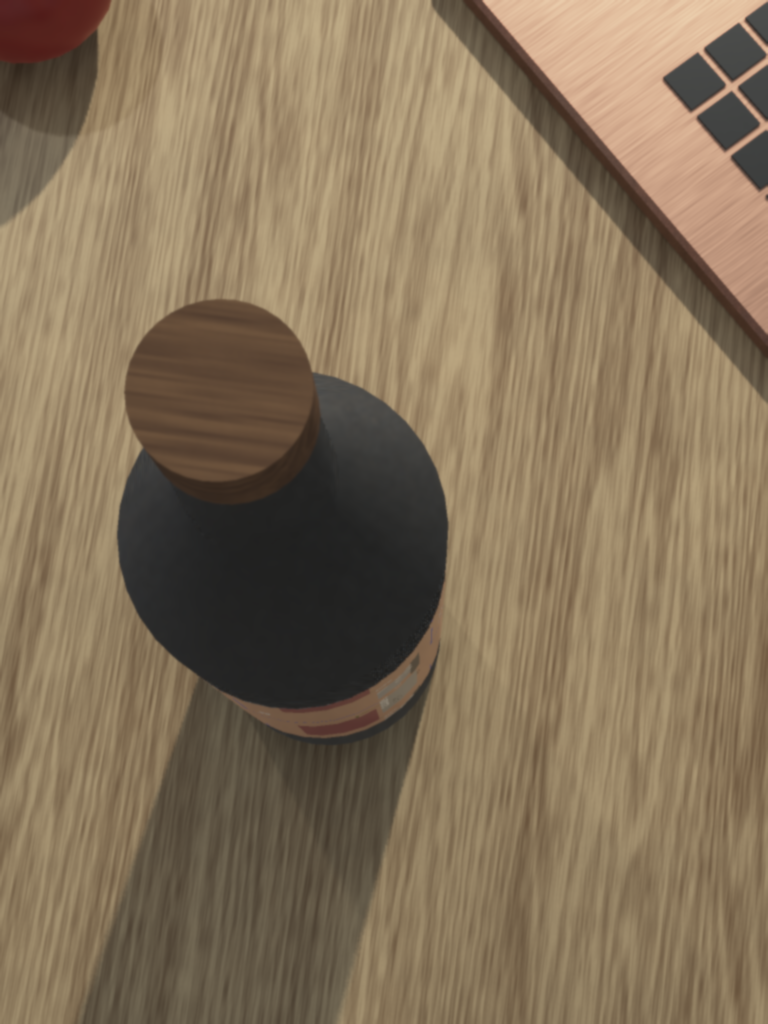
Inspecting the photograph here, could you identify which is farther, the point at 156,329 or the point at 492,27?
the point at 492,27

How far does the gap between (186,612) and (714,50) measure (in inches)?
13.38

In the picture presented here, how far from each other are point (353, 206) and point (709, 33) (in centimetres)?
14.3

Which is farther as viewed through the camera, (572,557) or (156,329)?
(572,557)

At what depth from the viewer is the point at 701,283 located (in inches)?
22.38

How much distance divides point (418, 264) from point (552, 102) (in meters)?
0.08

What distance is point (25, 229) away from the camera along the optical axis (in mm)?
579

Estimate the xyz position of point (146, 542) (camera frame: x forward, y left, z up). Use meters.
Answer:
(0.341, 0.051, -0.007)

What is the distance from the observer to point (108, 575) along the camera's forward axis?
1.812 ft

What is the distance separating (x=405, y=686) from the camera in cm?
45.2

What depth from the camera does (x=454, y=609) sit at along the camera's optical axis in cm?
54.7

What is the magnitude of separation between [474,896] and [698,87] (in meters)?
0.29

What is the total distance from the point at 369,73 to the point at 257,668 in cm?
31.2

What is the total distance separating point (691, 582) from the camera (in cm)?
54.7

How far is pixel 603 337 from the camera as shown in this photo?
56.5 centimetres

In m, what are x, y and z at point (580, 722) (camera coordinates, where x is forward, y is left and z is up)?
(0.538, -0.066, -0.071)

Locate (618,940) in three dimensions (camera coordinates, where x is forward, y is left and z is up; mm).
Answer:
(523, -77, -141)

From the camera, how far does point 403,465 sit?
34.7 centimetres

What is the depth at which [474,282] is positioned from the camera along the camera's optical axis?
571 mm

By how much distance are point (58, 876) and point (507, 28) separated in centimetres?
33.7
